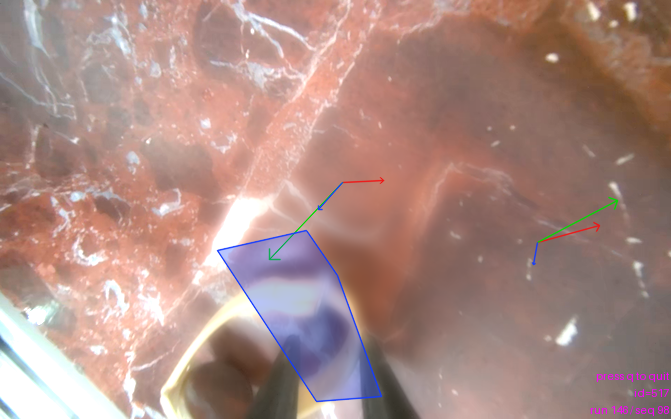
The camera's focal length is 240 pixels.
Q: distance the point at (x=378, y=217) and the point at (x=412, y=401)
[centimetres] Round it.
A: 8
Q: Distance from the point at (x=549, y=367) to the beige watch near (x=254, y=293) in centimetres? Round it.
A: 12
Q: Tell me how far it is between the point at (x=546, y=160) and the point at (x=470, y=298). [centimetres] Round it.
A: 6
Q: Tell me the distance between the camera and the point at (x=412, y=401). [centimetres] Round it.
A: 10
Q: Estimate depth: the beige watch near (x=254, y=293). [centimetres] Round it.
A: 10
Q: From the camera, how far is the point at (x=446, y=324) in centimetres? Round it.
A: 10
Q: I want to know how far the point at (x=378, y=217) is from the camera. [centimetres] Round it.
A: 10
